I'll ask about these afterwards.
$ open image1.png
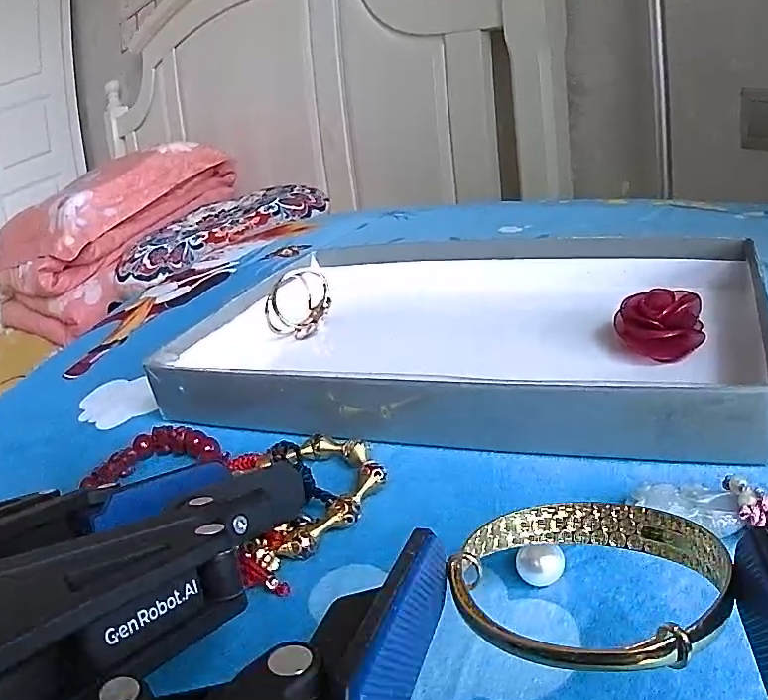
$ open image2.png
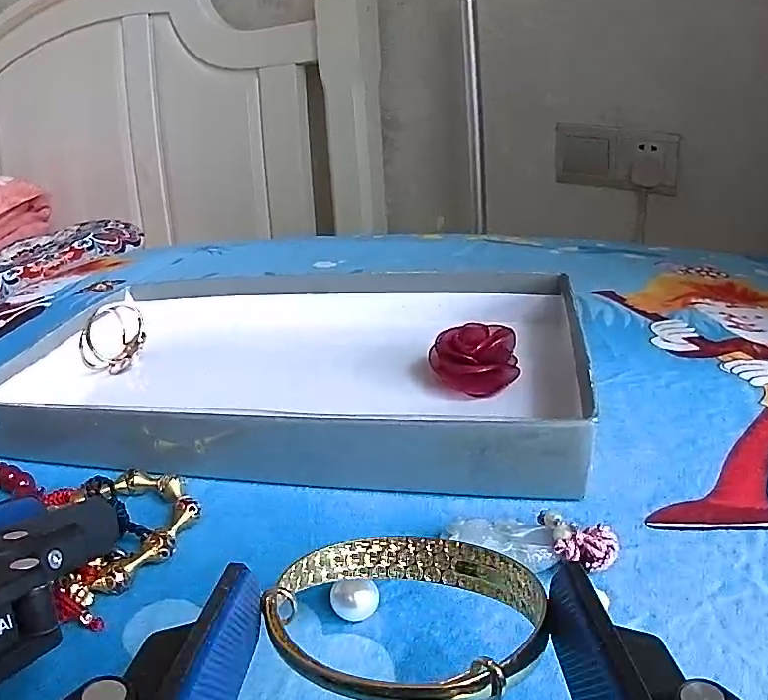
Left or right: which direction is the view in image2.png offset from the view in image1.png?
Right

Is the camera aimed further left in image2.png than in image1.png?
No

